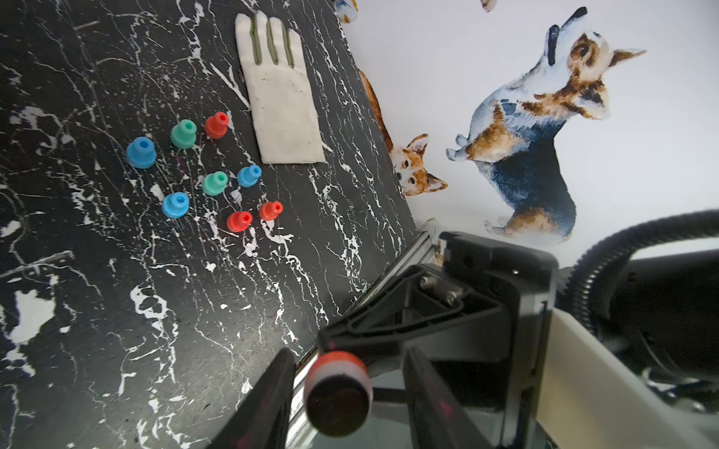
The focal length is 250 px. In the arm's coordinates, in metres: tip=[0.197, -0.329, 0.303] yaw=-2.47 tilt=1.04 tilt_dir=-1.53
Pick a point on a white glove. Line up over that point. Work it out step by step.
White glove: at (285, 124)
Where the gripper would land: (343, 359)
Gap right in the picture ≈ 0.108 m (measured parallel to the ground, though from here the point appears left of the landing spot)
Gap up in the picture ≈ 0.295 m
Picture right, in the arm's axes = (cos(yaw), sin(yaw)) = (cos(-2.47), sin(-2.47)) = (-0.783, -0.622)
Picture up, in the arm's axes = (-sin(yaw), cos(yaw)) = (0.622, -0.783)
Move = gap right · picture right + gap up · picture up = 0.108 · (-0.783, -0.622) + 0.295 · (0.622, -0.783) = (0.099, -0.298) m
New position = tip + move = (0.197, -0.329) + (0.099, -0.298) = (0.296, -0.627) m
Distance to move = √(0.099² + (-0.298)²) = 0.314 m
Already lined up (within 0.02 m)? 0.314 ≥ 0.02, so no
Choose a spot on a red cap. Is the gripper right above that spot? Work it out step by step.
Red cap: at (215, 125)
Where the gripper would land: (343, 359)
Gap right in the picture ≈ 0.000 m
Gap up in the picture ≈ 0.228 m
Picture right, in the arm's axes = (cos(yaw), sin(yaw)) = (cos(-2.47), sin(-2.47)) = (-0.783, -0.622)
Picture up, in the arm's axes = (-sin(yaw), cos(yaw)) = (0.622, -0.783)
Move = gap right · picture right + gap up · picture up = 0.000 · (-0.783, -0.622) + 0.228 · (0.622, -0.783) = (0.142, -0.179) m
New position = tip + move = (0.197, -0.329) + (0.142, -0.179) = (0.339, -0.508) m
Distance to move = √(0.142² + (-0.179)²) = 0.228 m
Lined up (within 0.02 m)? 0.228 ≥ 0.02, so no
